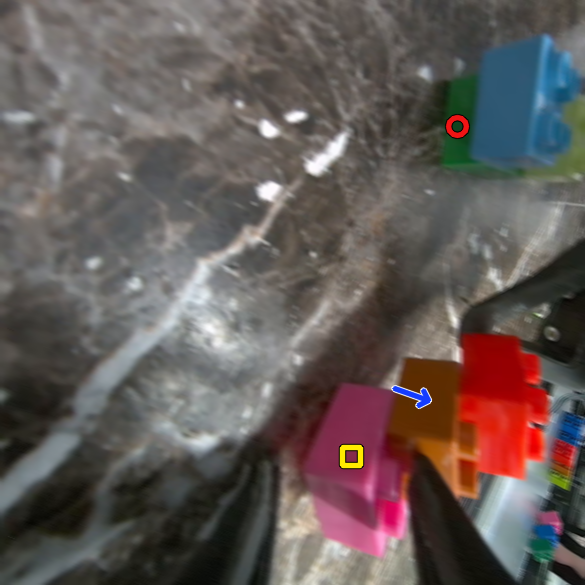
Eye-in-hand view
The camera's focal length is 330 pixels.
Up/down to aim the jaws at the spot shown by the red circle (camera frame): up
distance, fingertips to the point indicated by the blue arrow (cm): 3.2
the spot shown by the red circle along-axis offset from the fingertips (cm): 8.4
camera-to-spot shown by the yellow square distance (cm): 9.2
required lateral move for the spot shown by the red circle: right
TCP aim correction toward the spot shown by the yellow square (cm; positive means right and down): (+0.4, -0.6)
